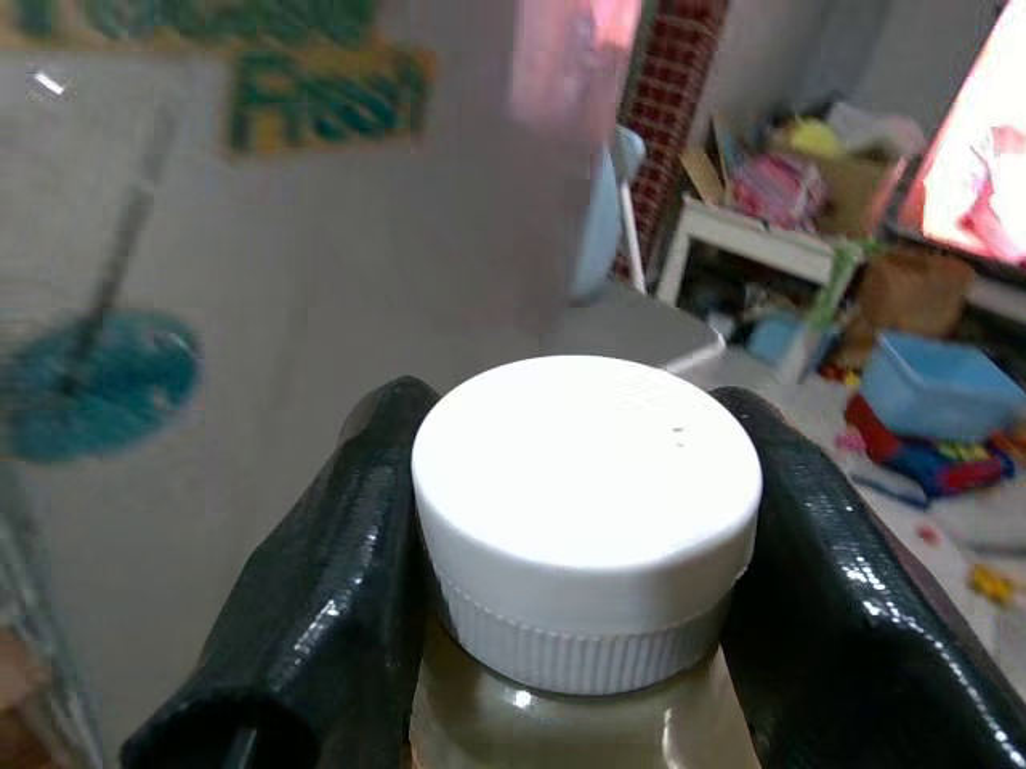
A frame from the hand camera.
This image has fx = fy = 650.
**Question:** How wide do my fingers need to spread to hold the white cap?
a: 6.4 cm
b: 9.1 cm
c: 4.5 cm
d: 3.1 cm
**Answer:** d

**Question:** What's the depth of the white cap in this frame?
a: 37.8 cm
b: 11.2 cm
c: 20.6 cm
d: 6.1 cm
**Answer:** d

